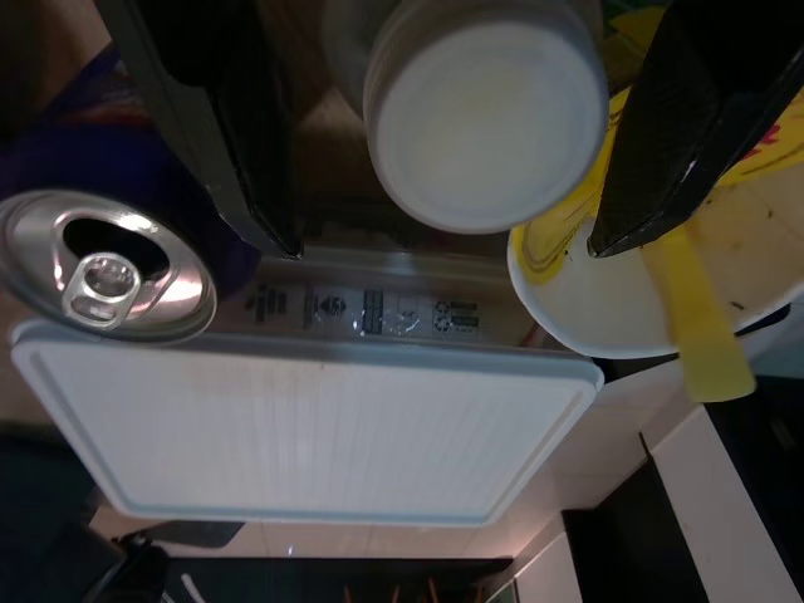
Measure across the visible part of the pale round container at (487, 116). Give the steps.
Physical size: about 3.6 cm
Edges: (364, 116), (607, 116)
Size in pixels = 607 - 364 = 243 px
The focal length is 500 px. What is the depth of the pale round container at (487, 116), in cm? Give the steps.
Depth = focal length * physical size / size in pixels = 500 * 3.6 / 243 = 7.4 cm
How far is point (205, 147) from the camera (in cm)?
7.1
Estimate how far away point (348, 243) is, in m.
0.224
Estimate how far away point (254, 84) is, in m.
0.076
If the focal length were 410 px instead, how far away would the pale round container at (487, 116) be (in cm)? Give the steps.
Depth = focal length * physical size / size in pixels = 410 * 3.6 / 243 = 6.1 cm
